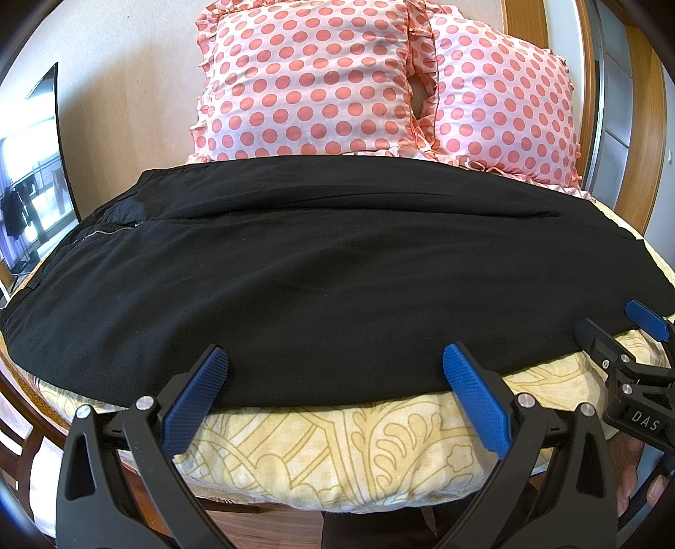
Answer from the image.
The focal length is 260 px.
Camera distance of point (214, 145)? Estimated at 413 millimetres.
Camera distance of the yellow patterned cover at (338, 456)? Estimated at 79 millimetres.
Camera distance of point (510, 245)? Estimated at 182 millimetres.
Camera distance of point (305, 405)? Estimated at 95 millimetres.
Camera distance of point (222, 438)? Estimated at 81 millimetres.
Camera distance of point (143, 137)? Estimated at 481 millimetres.
